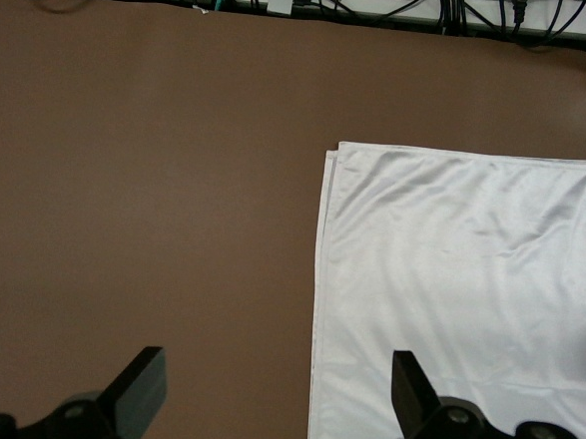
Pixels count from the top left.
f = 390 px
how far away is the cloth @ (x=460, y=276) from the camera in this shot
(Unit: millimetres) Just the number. 581
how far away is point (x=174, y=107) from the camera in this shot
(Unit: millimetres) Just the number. 613
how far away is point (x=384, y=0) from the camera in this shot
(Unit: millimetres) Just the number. 619
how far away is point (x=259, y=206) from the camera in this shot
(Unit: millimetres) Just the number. 599
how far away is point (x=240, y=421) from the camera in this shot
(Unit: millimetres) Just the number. 581
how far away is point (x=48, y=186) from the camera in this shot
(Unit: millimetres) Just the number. 611
